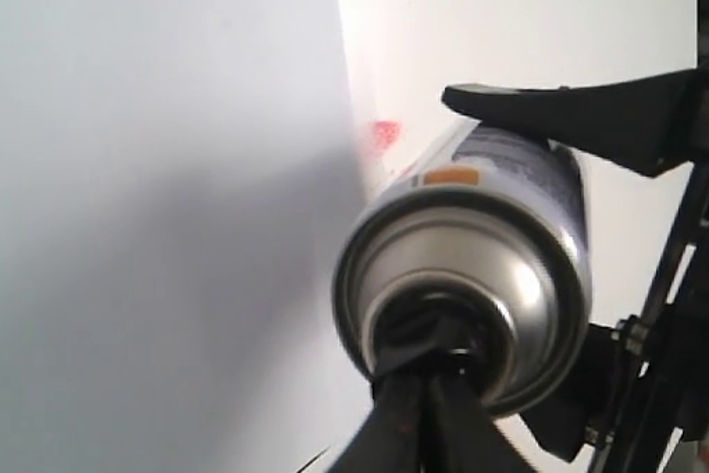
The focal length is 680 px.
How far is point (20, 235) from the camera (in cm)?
17.0
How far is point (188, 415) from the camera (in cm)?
21.7
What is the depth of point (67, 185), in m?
0.18
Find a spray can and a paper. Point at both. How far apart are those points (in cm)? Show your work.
Spray can: pixel (480, 228), depth ≈ 14.3 cm
Paper: pixel (170, 198), depth ≈ 20.3 cm
Offset across the image ≈ 8.7 cm
Depth offset = 20.3 - 14.3 = 6.0 cm
Straight-line distance = √(offset across the image² + depth offset²) = √(8.7² + 6.0²) = 10.6 cm
